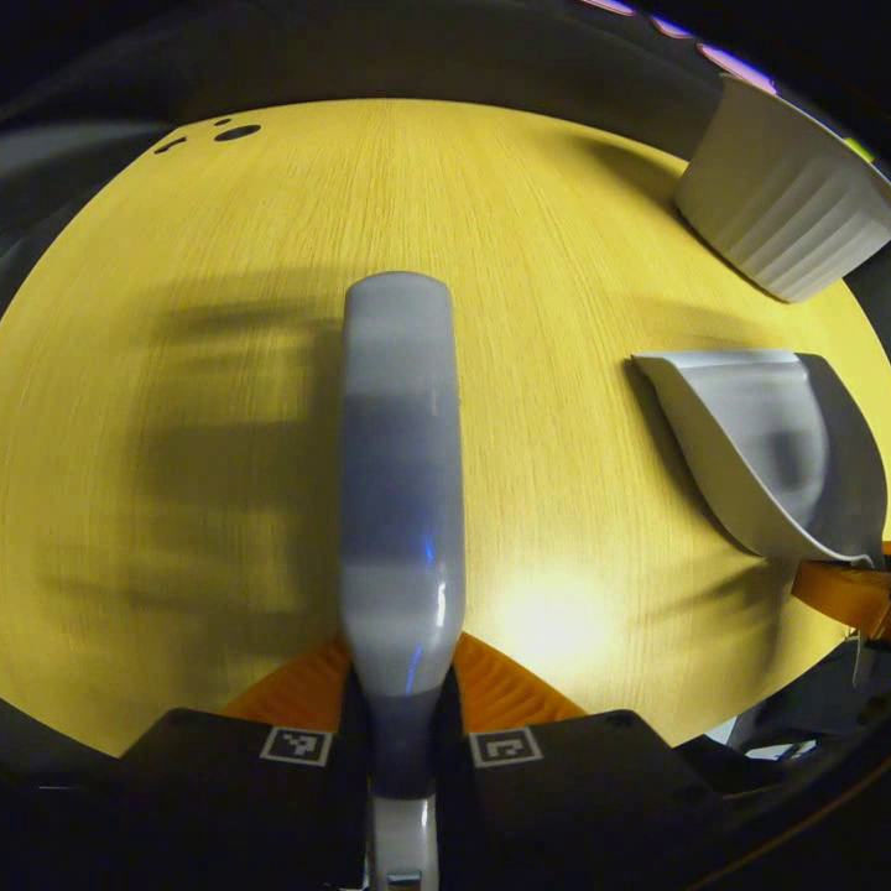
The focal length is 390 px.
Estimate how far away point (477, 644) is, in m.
0.117
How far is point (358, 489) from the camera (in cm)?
10.4
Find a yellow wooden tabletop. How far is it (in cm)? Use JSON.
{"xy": [207, 373], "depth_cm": 16.5}
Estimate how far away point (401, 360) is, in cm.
11.2
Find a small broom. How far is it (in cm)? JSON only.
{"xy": [400, 483], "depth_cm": 10.4}
